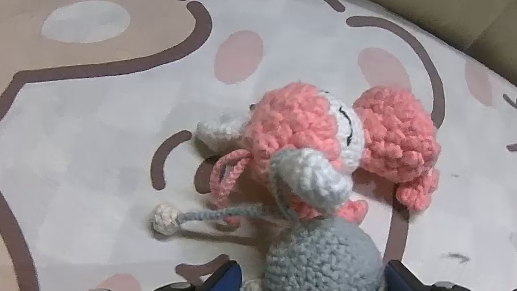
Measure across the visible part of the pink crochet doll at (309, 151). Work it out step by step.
Physical size ≈ 12.0 cm
Endpoints: (207, 147), (436, 158)
Size in the image = √((436 − 207)² + (158 − 147)²) = 229 px
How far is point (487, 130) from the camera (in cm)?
28.1
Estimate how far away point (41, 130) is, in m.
0.165
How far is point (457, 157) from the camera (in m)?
0.255
